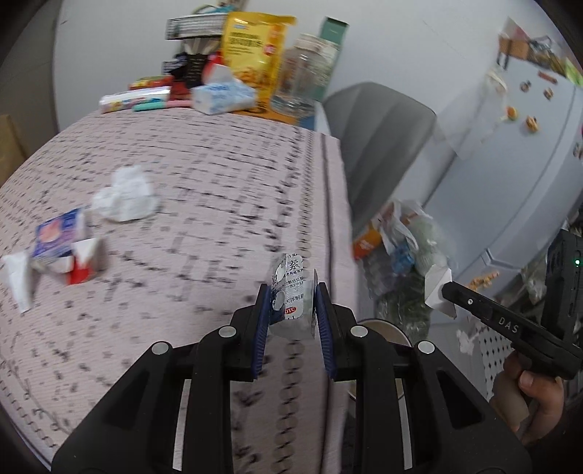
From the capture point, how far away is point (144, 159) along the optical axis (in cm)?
26.8

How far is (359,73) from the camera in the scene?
719 millimetres

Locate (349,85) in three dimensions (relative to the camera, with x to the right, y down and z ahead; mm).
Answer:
(243, -614, 762)

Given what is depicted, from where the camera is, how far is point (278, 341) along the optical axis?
15.6 cm

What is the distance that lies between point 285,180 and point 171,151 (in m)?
0.185

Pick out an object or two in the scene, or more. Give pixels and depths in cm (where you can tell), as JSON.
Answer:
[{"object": "blue wrapper", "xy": [60, 233]}, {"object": "tissue pack", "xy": [222, 95], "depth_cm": 40.5}, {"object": "silver blister pack", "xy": [287, 291], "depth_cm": 11.6}, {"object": "yellow snack bag", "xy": [254, 50], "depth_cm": 47.8}, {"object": "crumpled tissue", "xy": [125, 194], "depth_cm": 17.5}, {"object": "patterned tablecloth", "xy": [218, 204], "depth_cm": 24.1}]

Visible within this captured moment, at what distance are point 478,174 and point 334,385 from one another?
1059mm

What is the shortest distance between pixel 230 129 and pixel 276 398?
42.2 cm

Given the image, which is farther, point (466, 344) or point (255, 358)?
point (466, 344)

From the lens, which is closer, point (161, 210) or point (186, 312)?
point (186, 312)

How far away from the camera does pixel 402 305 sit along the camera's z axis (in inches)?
34.80

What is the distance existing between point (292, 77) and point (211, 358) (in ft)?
1.925

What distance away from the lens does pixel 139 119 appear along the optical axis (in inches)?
14.25

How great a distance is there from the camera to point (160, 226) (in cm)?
19.9

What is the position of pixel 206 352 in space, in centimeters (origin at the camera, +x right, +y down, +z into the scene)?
(-2.9, 4.1, 6.5)

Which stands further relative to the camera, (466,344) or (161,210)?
(466,344)

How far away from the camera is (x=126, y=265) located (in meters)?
0.160

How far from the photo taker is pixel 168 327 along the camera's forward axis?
0.139 metres
